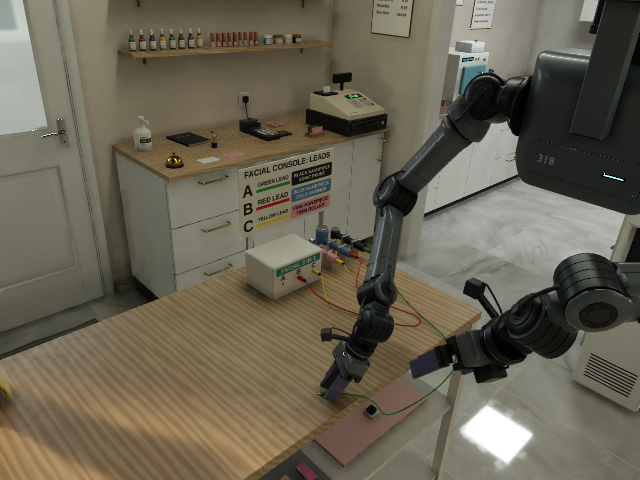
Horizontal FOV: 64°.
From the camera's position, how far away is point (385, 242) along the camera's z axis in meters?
1.25

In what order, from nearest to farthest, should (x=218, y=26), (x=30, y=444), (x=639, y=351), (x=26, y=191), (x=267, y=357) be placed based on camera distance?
(x=30, y=444)
(x=267, y=357)
(x=639, y=351)
(x=26, y=191)
(x=218, y=26)

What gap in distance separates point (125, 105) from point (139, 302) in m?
1.13

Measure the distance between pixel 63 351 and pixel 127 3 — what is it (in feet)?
6.34

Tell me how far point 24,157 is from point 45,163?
10.0 centimetres

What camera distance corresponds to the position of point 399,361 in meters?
1.37

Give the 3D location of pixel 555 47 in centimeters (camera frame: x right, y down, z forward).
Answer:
(250.5, -204.8, 541.4)

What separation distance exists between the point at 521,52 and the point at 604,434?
442.0 centimetres

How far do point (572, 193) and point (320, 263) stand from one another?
84.7 centimetres

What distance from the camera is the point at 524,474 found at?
2.08m

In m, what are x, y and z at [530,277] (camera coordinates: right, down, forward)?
(1.449, 0.258, 3.504)

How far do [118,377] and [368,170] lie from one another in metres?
2.47

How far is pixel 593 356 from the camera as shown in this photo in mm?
2453

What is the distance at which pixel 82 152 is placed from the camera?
8.704 ft

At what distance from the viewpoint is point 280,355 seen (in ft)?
4.50

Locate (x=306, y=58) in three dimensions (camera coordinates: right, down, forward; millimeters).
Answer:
(-92, -1239, 3473)

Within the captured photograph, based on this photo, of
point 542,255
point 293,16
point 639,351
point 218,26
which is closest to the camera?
point 639,351

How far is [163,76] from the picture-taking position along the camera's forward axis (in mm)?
2819

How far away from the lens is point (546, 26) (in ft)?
17.78

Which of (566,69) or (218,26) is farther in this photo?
(218,26)

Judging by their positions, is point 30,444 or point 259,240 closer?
point 30,444

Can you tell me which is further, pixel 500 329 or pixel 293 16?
pixel 293 16

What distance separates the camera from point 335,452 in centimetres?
154.2
